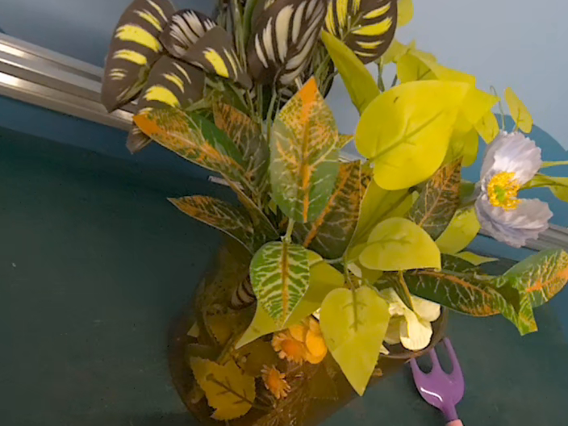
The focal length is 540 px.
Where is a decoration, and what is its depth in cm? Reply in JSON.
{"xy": [344, 266], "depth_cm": 28.3}
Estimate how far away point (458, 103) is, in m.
0.316
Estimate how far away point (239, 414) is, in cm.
40.5
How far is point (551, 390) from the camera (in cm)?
71.8
